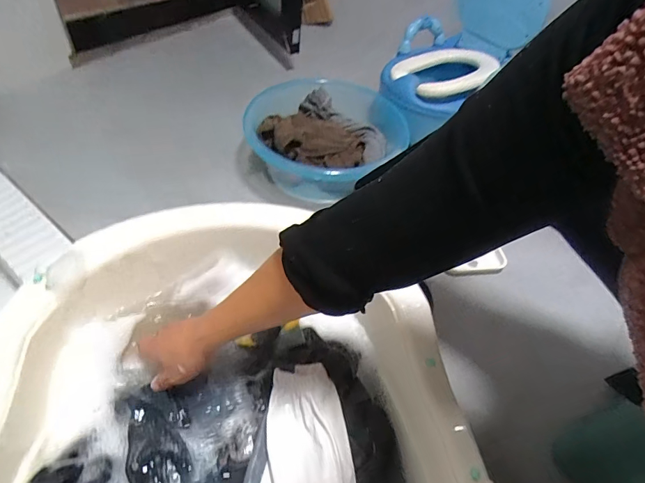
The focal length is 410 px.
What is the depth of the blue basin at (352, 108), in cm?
97.8
